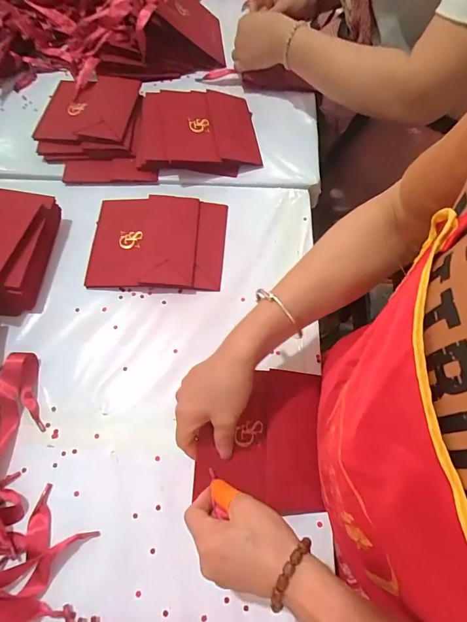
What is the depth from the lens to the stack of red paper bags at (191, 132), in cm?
56.5
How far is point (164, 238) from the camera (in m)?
0.488
